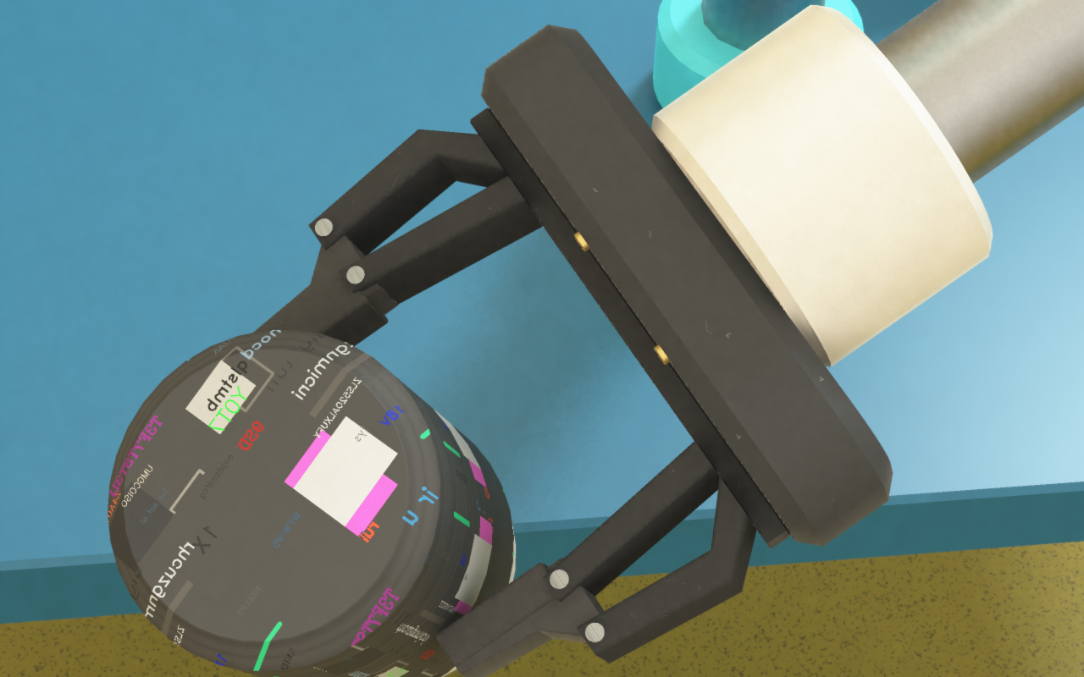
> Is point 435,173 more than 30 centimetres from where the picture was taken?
yes
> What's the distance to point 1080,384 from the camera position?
73.3 centimetres
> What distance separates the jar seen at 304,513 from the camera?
51.3 centimetres
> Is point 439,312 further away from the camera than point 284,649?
yes
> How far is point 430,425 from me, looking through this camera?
52.4 centimetres
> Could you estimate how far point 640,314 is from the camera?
54.3 centimetres
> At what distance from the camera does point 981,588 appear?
160.2 centimetres
